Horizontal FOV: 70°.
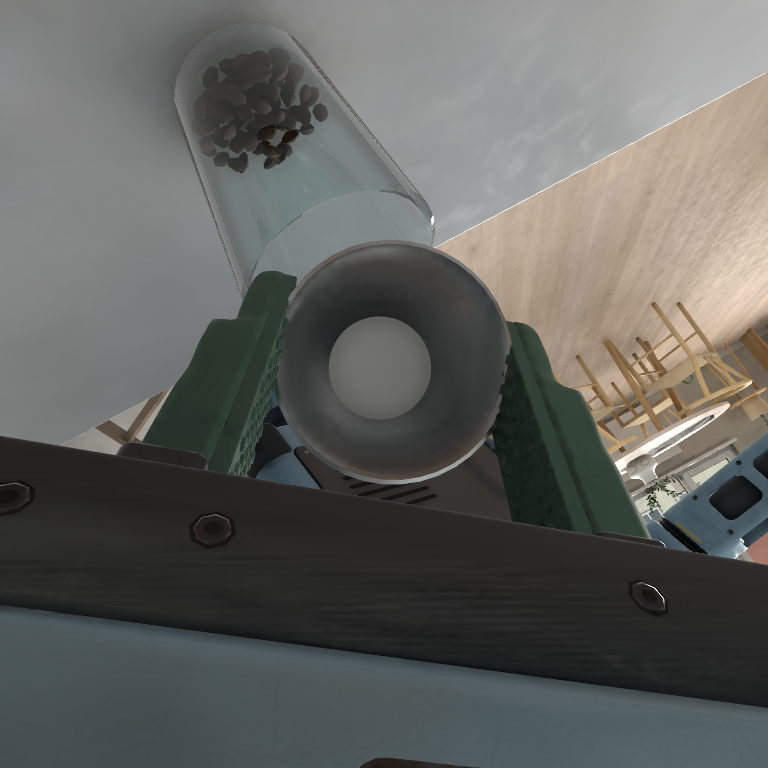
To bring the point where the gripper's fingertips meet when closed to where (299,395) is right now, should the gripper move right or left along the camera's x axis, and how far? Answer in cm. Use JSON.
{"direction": "left", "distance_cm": 2.4}

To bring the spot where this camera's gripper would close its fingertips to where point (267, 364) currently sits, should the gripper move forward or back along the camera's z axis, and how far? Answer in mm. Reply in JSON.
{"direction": "back", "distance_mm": 42}

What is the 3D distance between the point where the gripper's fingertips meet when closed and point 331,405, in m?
0.028

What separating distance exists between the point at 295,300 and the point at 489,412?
0.055m

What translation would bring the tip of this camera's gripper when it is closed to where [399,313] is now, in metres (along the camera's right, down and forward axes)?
(0.002, -0.006, 0.012)

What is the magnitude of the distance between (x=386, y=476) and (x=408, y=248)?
0.184ft

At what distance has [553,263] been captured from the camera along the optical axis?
249.8cm

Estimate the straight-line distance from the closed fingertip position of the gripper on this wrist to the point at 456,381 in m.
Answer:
0.023

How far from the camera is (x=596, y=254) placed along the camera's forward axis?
8.593 feet

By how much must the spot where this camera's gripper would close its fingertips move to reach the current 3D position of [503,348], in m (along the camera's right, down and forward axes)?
(0.027, 0.006, -0.014)

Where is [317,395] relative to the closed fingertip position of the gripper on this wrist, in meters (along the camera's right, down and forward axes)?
(-0.021, 0.018, -0.002)

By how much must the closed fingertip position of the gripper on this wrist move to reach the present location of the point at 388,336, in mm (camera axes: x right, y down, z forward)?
(-1, 1, 15)

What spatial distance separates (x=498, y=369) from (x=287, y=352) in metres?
0.053

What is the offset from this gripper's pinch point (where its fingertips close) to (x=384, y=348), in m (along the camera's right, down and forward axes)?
(-0.002, 0.004, 0.015)

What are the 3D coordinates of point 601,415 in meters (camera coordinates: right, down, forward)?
(1.437, 0.208, 3.625)

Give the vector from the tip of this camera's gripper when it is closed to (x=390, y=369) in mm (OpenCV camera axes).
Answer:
(-1, 11, 15)

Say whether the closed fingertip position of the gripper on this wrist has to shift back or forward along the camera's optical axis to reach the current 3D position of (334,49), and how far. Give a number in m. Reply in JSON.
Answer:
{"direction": "forward", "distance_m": 0.078}

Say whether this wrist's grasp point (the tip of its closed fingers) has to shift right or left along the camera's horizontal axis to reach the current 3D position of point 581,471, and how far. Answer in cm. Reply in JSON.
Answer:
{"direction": "right", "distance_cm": 3.4}

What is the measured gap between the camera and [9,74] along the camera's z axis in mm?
187

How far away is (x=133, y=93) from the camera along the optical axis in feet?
0.687
